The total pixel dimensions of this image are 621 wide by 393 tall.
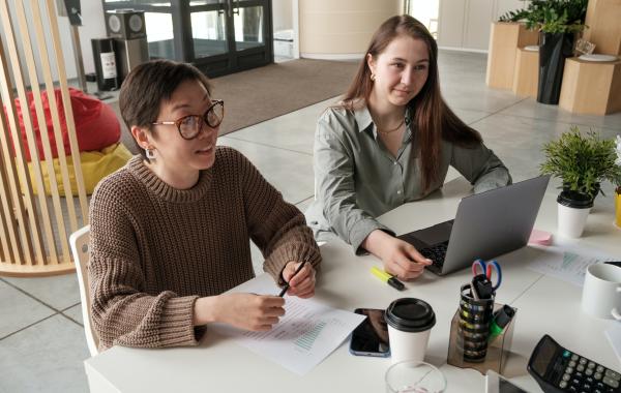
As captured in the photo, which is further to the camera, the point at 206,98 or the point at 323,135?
the point at 323,135

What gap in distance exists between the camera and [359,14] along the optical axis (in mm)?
8281

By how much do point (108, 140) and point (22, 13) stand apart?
65.2 inches

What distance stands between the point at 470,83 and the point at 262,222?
230 inches

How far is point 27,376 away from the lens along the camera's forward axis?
218 cm

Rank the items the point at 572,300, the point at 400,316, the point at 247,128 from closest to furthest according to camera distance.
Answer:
the point at 400,316 < the point at 572,300 < the point at 247,128

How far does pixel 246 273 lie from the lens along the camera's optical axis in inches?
65.9

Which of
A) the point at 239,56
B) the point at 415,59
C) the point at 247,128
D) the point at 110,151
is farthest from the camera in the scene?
the point at 239,56

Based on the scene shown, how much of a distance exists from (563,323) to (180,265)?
93 centimetres

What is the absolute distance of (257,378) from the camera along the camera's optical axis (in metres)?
1.07

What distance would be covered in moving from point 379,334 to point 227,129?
4209 millimetres

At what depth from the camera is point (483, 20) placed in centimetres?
863

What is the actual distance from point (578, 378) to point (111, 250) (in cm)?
99

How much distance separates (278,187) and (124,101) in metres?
2.58

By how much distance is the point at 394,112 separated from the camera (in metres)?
2.00

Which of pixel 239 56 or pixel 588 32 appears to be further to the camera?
pixel 239 56

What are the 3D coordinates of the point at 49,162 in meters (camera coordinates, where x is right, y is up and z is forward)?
(-1.22, 0.16, 2.70)

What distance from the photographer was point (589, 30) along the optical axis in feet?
18.6

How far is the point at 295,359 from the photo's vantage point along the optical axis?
1.12m

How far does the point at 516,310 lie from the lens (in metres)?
1.18

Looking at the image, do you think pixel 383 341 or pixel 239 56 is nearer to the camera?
pixel 383 341

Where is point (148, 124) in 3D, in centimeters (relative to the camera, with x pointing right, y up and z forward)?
(-38, 17, 137)

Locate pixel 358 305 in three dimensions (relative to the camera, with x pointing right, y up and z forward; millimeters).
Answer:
(109, -247, 1306)
